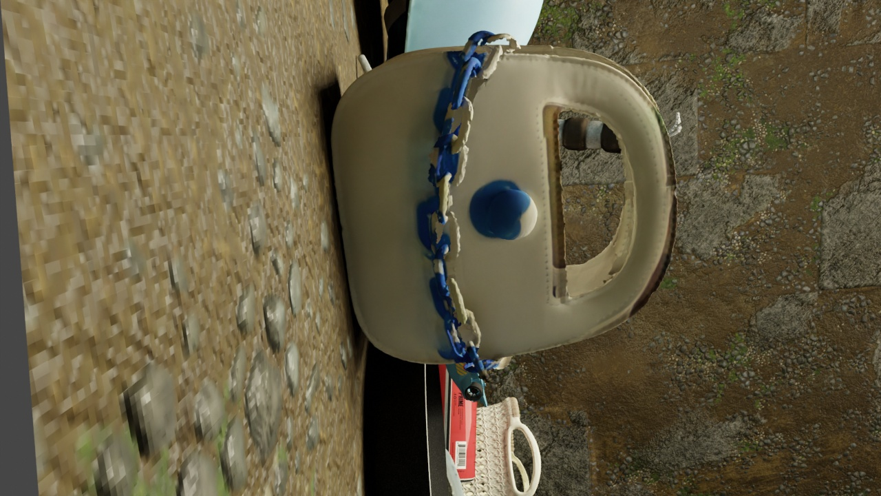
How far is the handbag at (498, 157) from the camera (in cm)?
37.4
